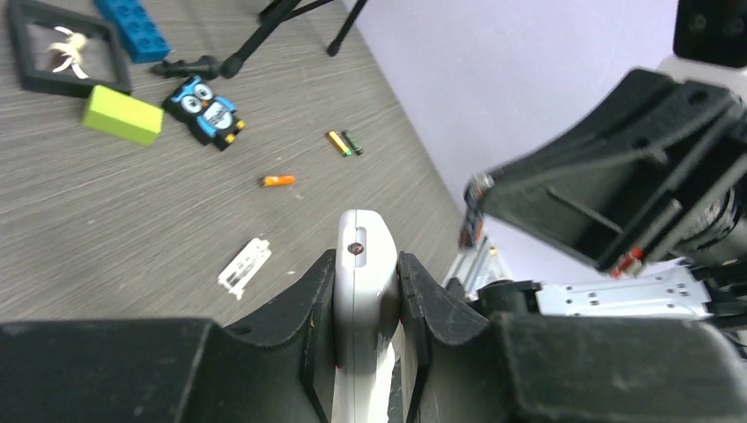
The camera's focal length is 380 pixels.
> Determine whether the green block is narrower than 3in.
Yes
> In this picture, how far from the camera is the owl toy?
14.5in
